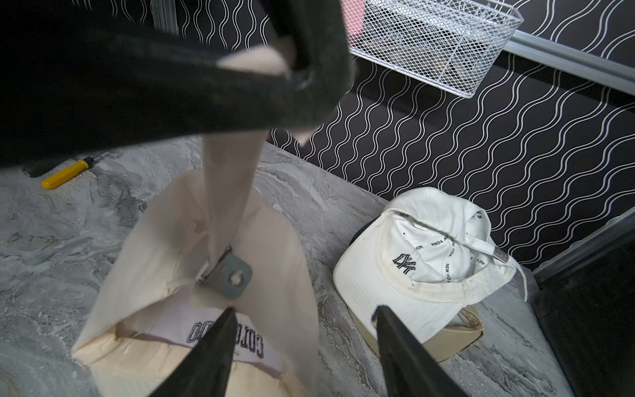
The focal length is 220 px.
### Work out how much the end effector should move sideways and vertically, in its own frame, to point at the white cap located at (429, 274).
right: 199 mm, down: 188 mm

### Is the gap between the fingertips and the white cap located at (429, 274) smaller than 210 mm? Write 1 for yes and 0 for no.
0

